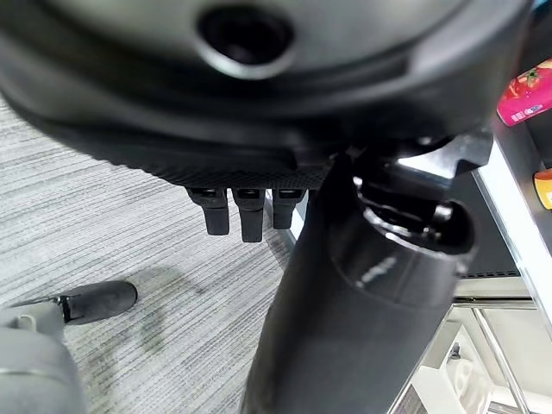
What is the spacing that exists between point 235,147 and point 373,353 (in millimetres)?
69

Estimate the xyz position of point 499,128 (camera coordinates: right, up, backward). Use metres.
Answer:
(0.307, 0.131, -0.384)

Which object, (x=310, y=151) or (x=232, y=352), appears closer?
(x=310, y=151)

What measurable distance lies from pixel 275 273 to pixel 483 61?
762 millimetres

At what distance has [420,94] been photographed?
0.052 meters

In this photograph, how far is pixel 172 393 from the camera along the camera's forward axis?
0.606m

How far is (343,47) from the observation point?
0.046 meters

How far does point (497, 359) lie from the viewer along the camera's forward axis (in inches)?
36.79

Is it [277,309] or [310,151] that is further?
[277,309]

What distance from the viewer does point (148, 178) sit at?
25.46 inches

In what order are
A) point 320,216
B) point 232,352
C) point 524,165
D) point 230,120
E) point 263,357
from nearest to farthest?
point 230,120
point 320,216
point 263,357
point 524,165
point 232,352

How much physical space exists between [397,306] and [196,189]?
0.281ft

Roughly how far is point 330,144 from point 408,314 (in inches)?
1.96

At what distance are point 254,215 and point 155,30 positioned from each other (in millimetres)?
123

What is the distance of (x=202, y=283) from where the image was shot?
673 millimetres

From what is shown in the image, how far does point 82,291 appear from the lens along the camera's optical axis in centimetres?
54.9

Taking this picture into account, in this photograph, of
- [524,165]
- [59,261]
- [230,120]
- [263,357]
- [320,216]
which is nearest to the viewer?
[230,120]

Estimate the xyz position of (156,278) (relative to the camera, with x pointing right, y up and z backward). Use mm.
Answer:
(-314, -141, -624)

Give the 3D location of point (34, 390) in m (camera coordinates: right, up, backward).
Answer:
(-0.238, -0.160, -0.241)

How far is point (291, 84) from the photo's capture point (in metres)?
0.050

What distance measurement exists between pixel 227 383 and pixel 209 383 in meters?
0.047

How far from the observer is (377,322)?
0.242ft

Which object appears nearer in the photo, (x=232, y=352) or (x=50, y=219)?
(x=50, y=219)
